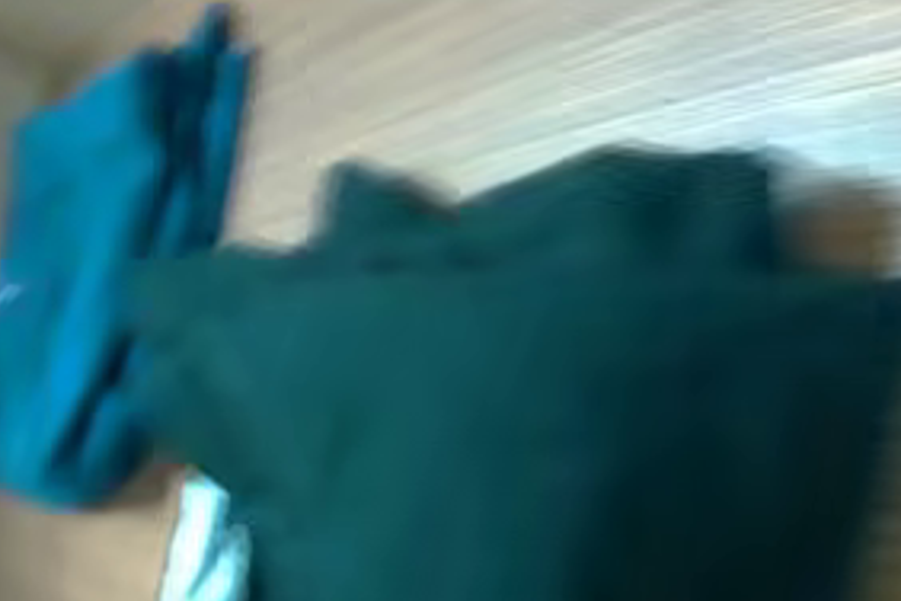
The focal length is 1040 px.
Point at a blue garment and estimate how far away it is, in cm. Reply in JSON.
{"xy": [126, 151], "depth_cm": 51.5}
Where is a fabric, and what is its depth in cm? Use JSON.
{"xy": [522, 401], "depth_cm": 20.8}
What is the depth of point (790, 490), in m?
0.199
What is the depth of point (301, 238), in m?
0.442
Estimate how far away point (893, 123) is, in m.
0.235
